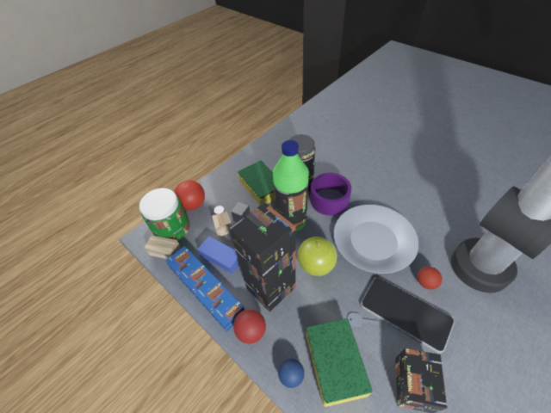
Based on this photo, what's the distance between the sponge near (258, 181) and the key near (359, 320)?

About 376 mm

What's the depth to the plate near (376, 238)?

About 678 mm

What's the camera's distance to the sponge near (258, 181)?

About 757 mm

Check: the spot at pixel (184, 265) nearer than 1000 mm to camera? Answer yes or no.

Yes

